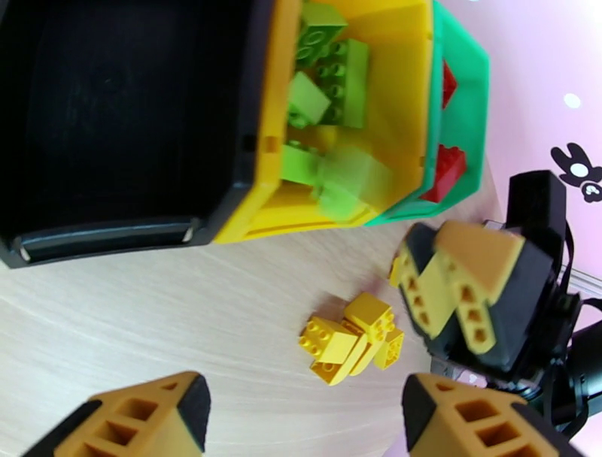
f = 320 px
> If x were measured leftward from the right edge, which of the black bin located at (130, 104) and the image centre would have the higher x, the object or the centre?
1) the object
2) the centre
1
> With y measured upward from the image's bottom edge, is the y of the light green lego located at (343, 68) less than the y of the yellow brick located at (326, 340)?
1) no
2) yes
1
